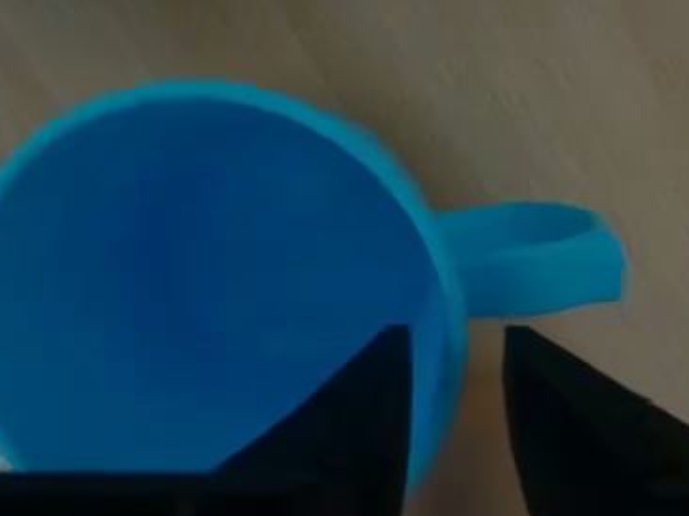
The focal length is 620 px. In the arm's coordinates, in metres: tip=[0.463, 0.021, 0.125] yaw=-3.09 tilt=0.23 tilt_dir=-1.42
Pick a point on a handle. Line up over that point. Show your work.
Handle: at (532, 258)
Going straight down, the gripper lands at: (468, 360)
Error right in the image ≈ 0.011 m
Error up in the image ≈ 0.018 m
Image right, in the arm's axes = (cos(yaw), sin(yaw)) = (cos(-3.09), sin(-3.09)) = (-0.999, -0.052)
Image up, in the arm's axes = (-sin(yaw), cos(yaw)) = (0.052, -0.999)
Move = error right * image right + error up * image up = 0.011 * (-0.999, -0.052) + 0.018 * (0.052, -0.999) = (-0.010, -0.019) m
Target = tip + move = (0.463, 0.021) + (-0.010, -0.019) = (0.453, 0.002) m
Length of the move = sqrt((-0.010)^2 + (-0.019)^2) = 0.021 m
Lined up to begin with (within 0.02 m)? 0.021 >= 0.02, so no
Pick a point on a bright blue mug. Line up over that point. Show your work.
Bright blue mug: at (198, 277)
Going straight down, the gripper lands at: (468, 360)
Error right in the image ≈ -0.061 m
Error up in the image ≈ 0.010 m
Image right, in the arm's axes = (cos(yaw), sin(yaw)) = (cos(-3.09), sin(-3.09)) = (-0.999, -0.052)
Image up, in the arm's axes = (-sin(yaw), cos(yaw)) = (0.052, -0.999)
Move = error right * image right + error up * image up = -0.061 * (-0.999, -0.052) + 0.010 * (0.052, -0.999) = (0.061, -0.007) m
Target = tip + move = (0.463, 0.021) + (0.061, -0.007) = (0.524, 0.014) m
Length of the move = sqrt(0.061^2 + (-0.007)^2) = 0.061 m
Lined up to begin with (within 0.02 m)? 0.061 >= 0.02, so no
